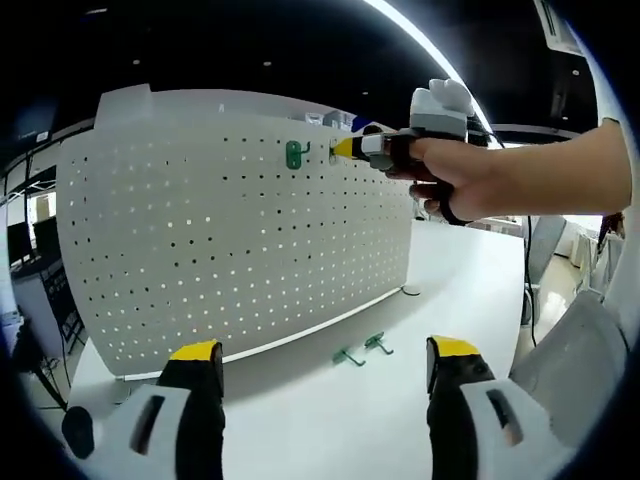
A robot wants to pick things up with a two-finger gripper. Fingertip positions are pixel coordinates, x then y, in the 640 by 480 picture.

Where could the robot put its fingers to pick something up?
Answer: [[359, 340], [390, 347]]

